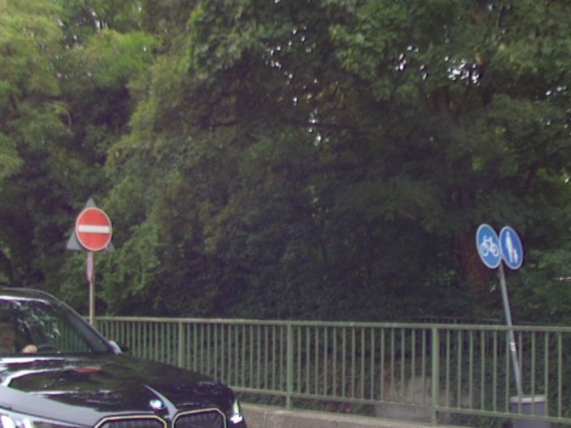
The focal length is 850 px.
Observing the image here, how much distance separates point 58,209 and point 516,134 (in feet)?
39.8

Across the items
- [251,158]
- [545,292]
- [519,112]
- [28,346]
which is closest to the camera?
[28,346]

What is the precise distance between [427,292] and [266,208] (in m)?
3.87

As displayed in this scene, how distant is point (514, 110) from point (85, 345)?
33.5ft

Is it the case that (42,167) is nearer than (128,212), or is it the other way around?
(128,212)

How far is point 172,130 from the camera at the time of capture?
43.2 feet

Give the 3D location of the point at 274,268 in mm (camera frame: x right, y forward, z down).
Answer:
(-248, 18210, 1141)

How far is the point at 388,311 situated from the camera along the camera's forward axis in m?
16.1

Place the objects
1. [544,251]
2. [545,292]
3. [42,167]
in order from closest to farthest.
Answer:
[545,292]
[544,251]
[42,167]

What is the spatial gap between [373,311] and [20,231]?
48.1 ft

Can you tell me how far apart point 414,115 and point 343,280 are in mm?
6432

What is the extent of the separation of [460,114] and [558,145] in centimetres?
176

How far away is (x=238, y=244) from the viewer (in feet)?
60.3

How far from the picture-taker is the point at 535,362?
14.2m

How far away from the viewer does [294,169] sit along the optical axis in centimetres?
1649

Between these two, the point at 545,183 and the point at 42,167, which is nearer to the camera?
the point at 545,183

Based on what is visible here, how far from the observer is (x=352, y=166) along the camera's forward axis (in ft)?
56.2

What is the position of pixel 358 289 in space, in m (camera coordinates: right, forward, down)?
(1.43, 16.85, 1.48)

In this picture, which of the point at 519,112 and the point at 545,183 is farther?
the point at 545,183

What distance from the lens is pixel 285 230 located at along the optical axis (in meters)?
17.0

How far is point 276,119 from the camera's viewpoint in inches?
476

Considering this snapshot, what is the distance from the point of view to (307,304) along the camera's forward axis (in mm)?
17303

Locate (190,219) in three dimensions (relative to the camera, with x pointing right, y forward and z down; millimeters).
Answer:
(-2003, 17767, 110)
